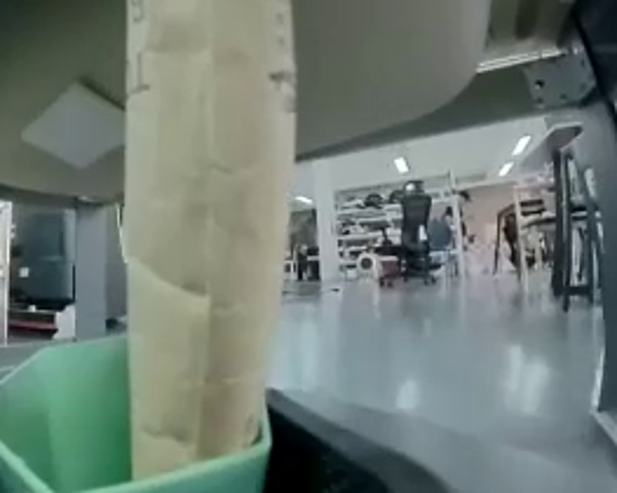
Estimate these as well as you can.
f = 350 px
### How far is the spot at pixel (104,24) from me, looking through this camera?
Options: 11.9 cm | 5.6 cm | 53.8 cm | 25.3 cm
11.9 cm

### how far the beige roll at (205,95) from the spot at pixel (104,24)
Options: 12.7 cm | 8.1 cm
12.7 cm

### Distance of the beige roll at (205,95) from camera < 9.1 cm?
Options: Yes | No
Yes

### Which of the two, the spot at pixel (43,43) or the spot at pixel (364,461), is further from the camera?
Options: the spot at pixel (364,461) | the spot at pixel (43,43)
the spot at pixel (43,43)

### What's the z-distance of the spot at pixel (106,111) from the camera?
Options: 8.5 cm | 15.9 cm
15.9 cm

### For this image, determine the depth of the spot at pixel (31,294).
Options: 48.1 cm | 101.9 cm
101.9 cm

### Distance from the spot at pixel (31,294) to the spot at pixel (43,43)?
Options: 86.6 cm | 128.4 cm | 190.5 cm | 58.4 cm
128.4 cm

